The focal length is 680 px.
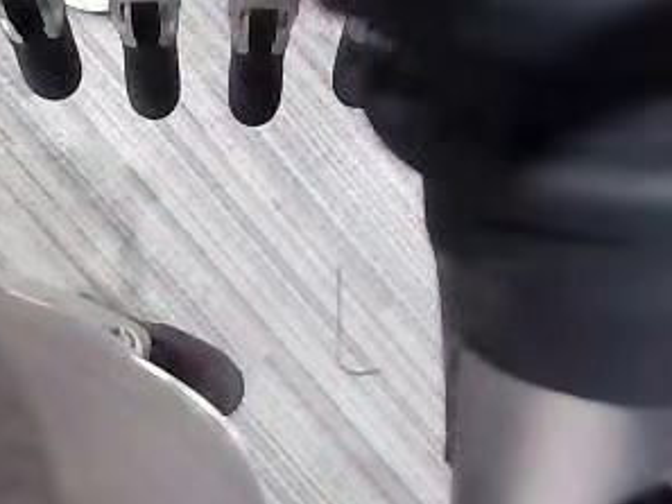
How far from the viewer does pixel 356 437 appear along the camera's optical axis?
64.6 centimetres

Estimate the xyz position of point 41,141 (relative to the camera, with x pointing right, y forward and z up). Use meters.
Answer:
(-0.260, 0.581, 0.099)

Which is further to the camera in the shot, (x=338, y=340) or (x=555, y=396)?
(x=338, y=340)

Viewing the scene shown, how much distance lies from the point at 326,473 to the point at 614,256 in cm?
60.1

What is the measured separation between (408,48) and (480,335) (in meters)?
0.04

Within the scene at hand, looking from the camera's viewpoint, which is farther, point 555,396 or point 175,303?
point 175,303

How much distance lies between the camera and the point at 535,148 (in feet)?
0.22

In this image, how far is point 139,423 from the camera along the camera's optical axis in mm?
135

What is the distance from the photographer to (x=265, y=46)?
0.17m

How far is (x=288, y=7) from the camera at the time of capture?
0.506 ft

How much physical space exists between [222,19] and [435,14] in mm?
612

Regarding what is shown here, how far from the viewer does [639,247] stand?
0.07m

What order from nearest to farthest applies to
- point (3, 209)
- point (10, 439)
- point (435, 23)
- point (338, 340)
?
1. point (435, 23)
2. point (10, 439)
3. point (3, 209)
4. point (338, 340)

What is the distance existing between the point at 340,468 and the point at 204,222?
0.855 ft

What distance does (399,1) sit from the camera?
0.07 m

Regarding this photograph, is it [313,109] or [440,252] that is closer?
[440,252]

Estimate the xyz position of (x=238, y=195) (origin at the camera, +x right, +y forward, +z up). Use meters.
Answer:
(-0.090, 0.629, 0.052)

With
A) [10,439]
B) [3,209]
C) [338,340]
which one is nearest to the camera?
[10,439]

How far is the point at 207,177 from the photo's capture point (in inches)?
24.49

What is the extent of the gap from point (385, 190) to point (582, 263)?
0.60 m

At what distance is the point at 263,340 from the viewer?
24.70 inches

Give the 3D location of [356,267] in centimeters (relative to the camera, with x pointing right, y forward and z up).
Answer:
(1.8, 65.5, -1.5)
